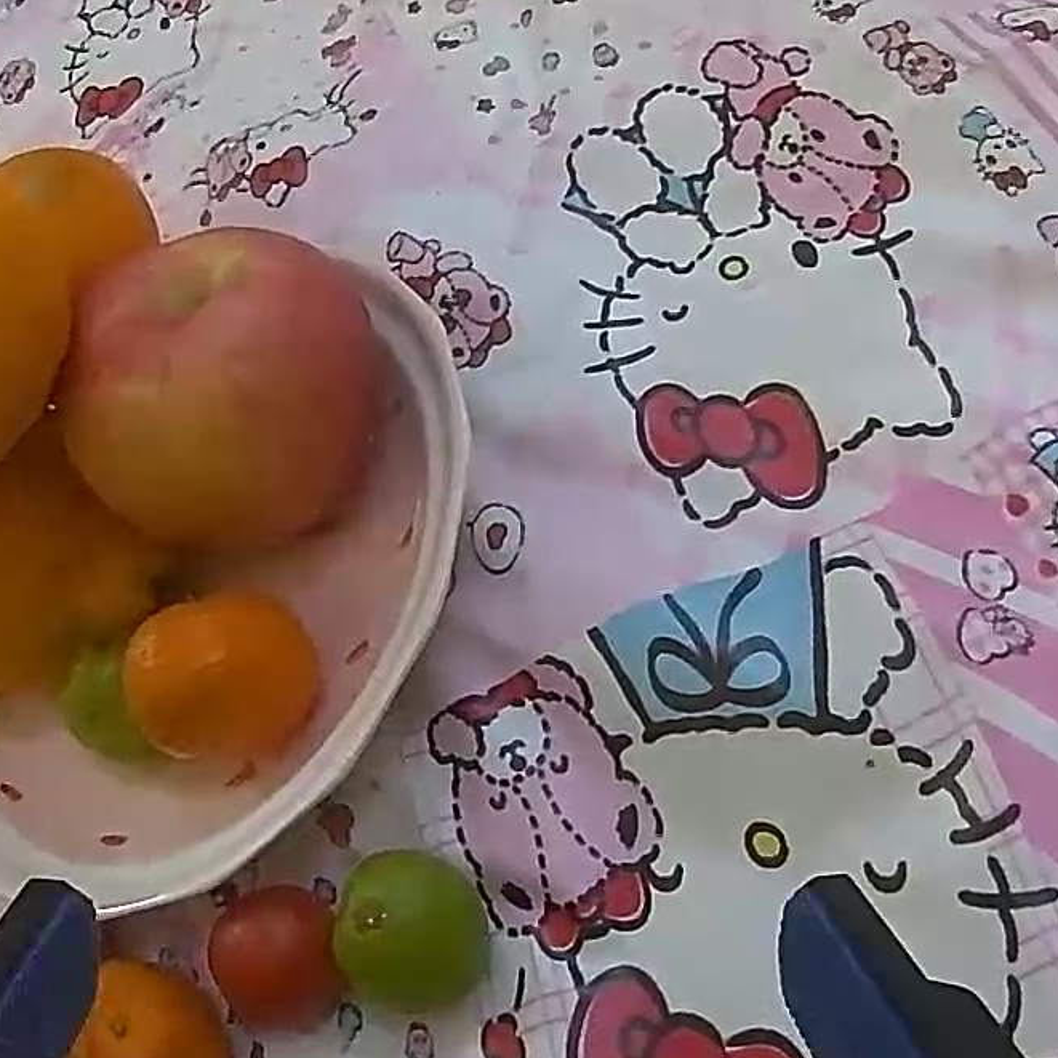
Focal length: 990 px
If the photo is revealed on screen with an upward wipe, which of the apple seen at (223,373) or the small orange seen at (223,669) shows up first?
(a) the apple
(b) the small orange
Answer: (b) the small orange
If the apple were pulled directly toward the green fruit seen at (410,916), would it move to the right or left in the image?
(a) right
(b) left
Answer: (a) right
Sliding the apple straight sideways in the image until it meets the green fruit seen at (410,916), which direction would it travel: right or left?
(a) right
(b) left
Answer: (a) right
